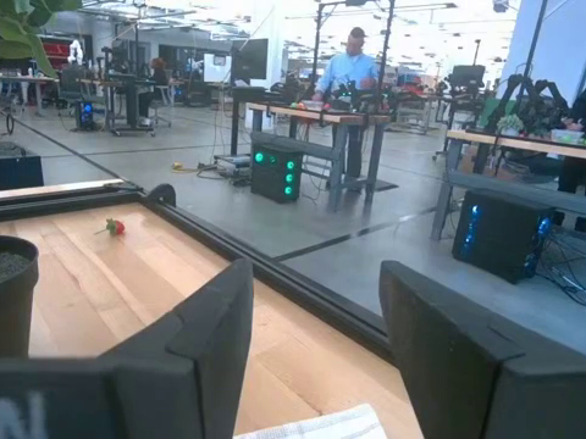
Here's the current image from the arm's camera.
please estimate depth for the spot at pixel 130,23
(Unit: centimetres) 437.1
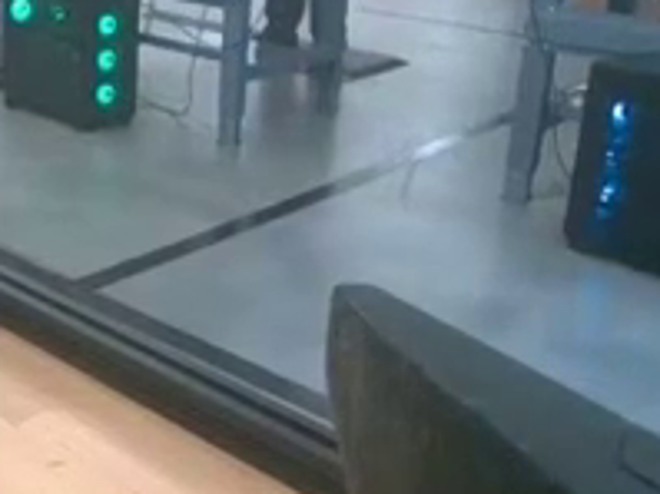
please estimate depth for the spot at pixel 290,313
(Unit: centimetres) 220.0
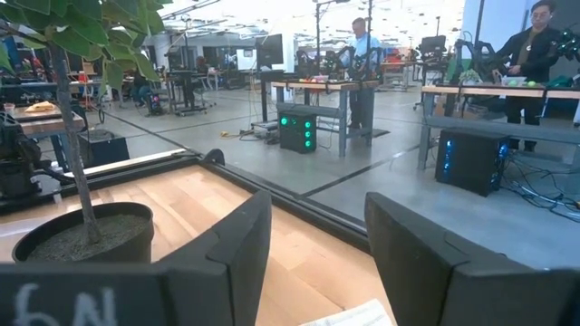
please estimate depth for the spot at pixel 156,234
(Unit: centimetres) 49.0
